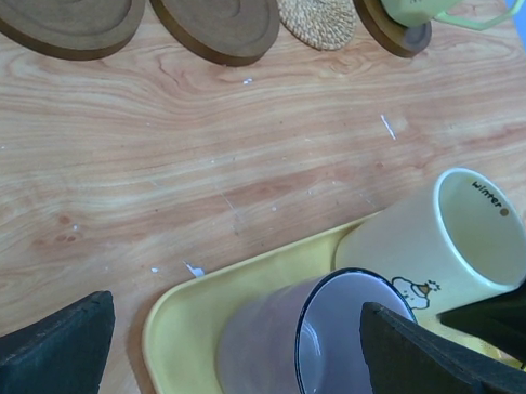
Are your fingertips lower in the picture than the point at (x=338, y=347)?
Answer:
no
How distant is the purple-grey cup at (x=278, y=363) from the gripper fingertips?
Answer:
about 6.0 cm
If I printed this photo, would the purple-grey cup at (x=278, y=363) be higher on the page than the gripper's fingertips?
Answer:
no
